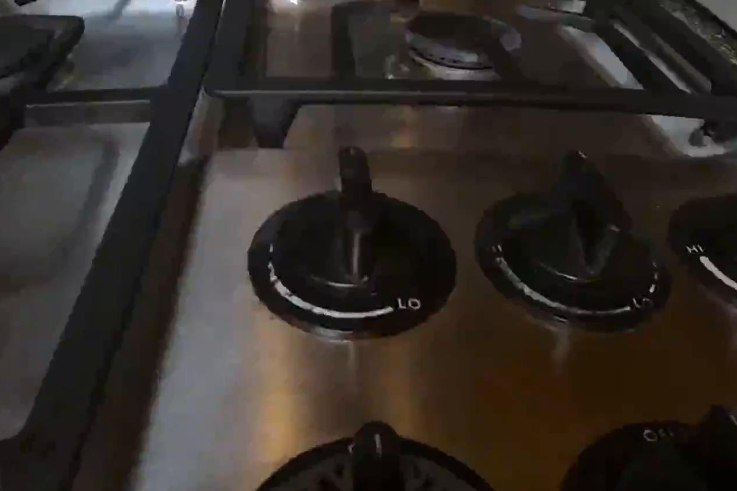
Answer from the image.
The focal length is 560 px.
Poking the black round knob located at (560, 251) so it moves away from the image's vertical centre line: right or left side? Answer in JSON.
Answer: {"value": "left"}
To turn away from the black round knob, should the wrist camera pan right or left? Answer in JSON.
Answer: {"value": "left"}
